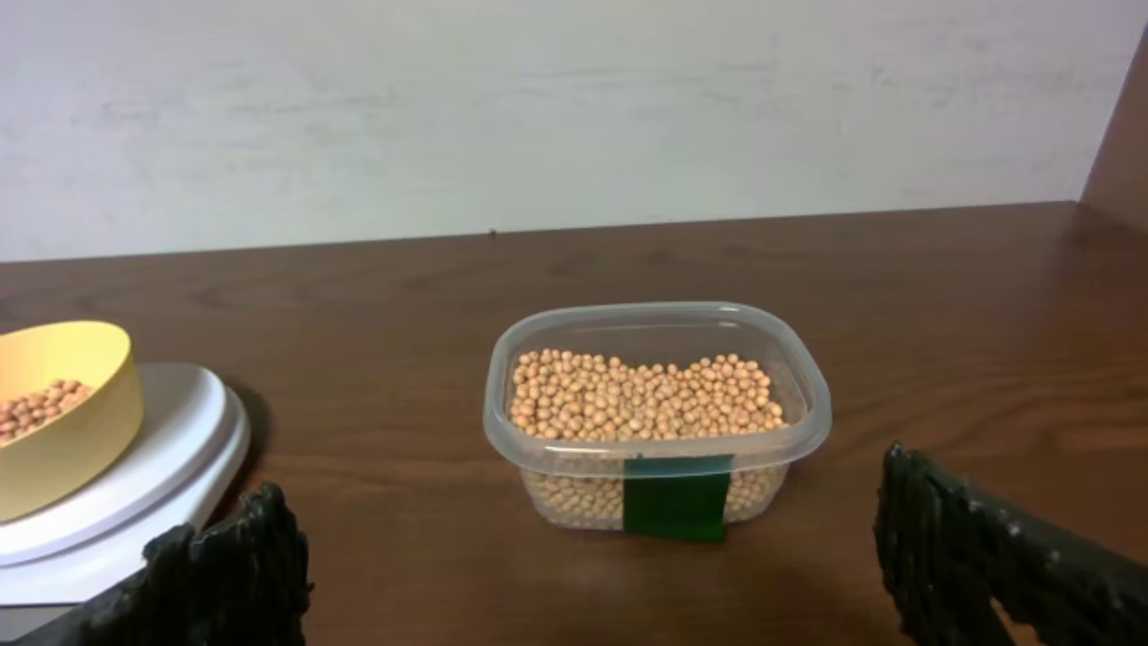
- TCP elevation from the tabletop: 16.7 cm.
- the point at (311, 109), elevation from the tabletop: 13.6 cm.
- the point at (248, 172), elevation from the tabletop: 8.0 cm.
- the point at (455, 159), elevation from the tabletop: 8.2 cm.
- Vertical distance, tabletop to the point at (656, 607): 0.0 cm.
